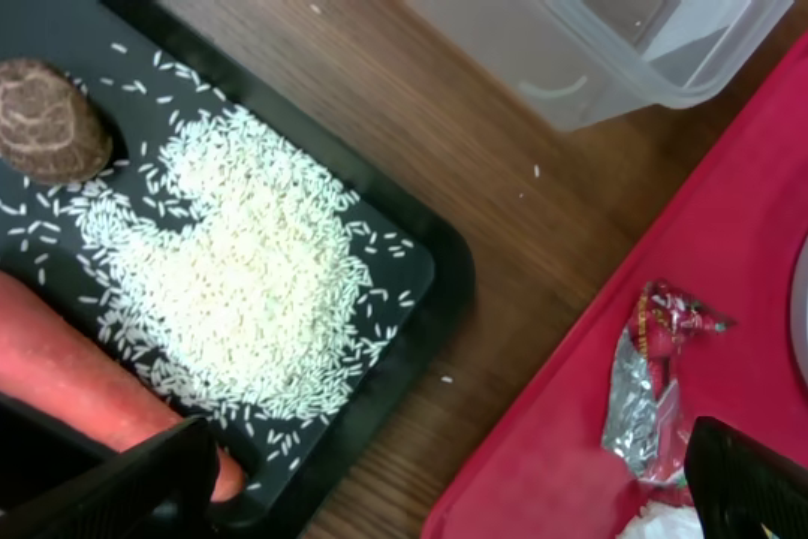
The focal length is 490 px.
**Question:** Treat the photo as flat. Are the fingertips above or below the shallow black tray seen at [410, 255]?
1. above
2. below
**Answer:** 2

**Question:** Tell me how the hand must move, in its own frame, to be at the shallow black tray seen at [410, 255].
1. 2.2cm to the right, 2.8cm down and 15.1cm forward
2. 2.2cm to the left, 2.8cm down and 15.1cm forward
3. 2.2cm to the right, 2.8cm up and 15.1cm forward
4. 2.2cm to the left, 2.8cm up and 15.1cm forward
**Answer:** 2

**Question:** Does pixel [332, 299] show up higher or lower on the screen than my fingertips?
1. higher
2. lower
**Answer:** 1

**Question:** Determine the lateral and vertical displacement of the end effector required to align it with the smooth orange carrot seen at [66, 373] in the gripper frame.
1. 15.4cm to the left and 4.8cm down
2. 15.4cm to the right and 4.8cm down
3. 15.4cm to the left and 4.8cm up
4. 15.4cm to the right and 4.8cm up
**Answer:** 1

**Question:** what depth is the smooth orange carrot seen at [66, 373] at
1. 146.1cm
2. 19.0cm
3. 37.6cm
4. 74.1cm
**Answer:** 2

